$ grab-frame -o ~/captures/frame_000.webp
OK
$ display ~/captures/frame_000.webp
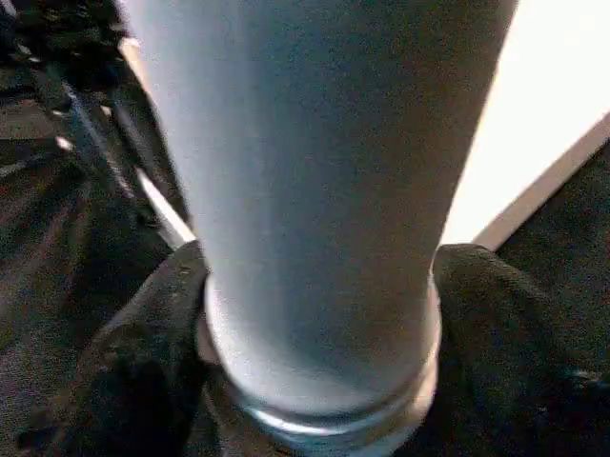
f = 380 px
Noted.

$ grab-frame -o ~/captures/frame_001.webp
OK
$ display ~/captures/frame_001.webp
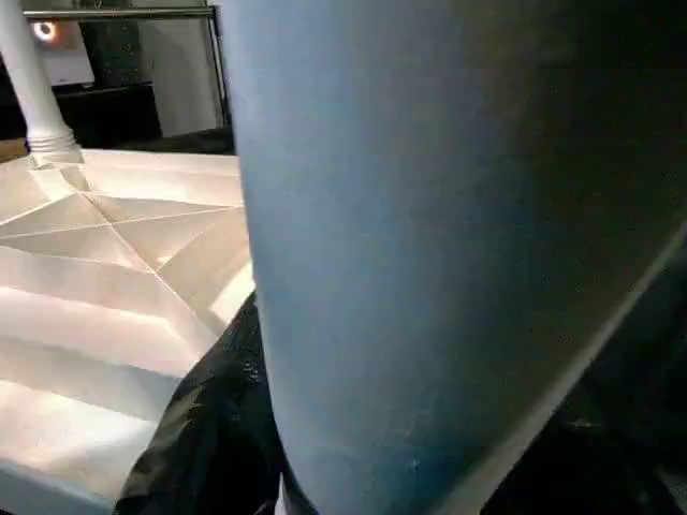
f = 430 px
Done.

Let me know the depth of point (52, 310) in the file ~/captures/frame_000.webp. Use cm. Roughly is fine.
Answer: 22 centimeters.
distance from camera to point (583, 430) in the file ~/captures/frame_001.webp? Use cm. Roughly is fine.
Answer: 6 centimeters.
